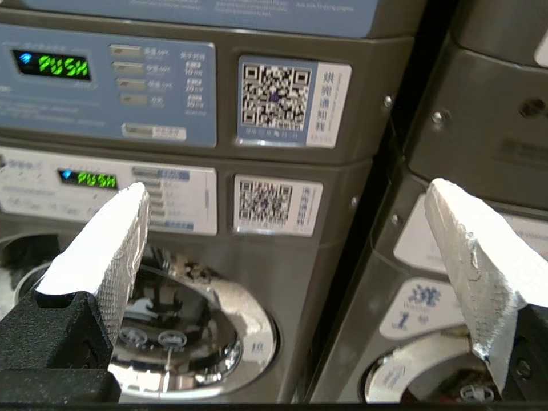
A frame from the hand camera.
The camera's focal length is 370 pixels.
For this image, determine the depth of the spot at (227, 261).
20.1 inches
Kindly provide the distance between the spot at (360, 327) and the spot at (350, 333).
1.3 inches
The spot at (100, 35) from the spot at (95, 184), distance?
7.0 inches
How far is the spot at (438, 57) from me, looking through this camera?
13.5 inches
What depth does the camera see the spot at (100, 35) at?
12.0 inches
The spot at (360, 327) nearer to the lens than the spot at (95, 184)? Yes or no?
no
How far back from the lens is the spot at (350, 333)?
24.6 inches
